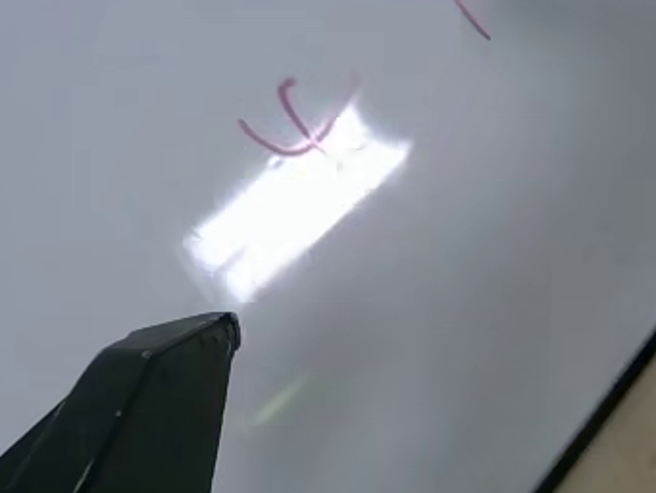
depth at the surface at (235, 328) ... 116 millimeters.
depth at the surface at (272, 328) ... 166 millimeters.
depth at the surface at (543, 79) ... 198 millimeters.
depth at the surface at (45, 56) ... 175 millimeters.
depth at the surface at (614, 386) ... 177 millimeters.
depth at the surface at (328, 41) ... 189 millimeters.
